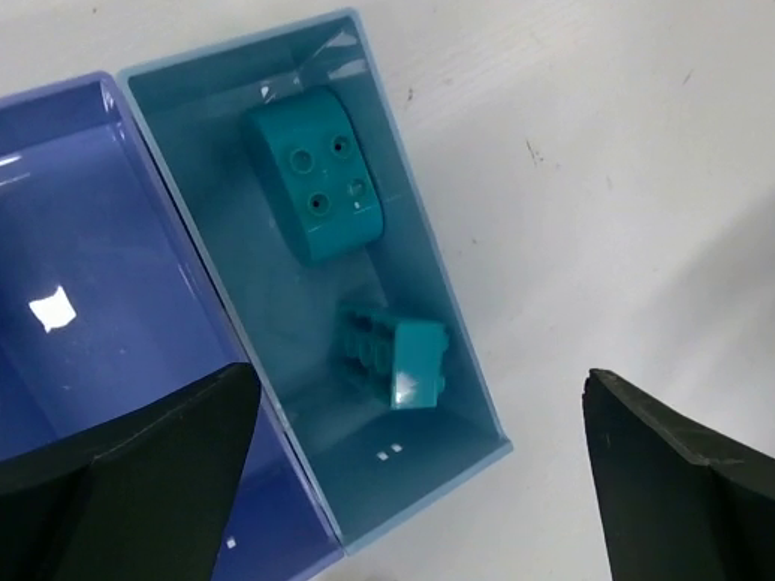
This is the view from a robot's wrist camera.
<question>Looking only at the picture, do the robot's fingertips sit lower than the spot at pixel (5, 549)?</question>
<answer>no</answer>
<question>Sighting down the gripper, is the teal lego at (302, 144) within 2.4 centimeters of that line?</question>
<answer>no</answer>
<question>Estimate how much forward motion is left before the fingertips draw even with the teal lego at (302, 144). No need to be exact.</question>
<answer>10 centimeters</answer>
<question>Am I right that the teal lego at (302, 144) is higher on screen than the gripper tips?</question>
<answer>yes</answer>
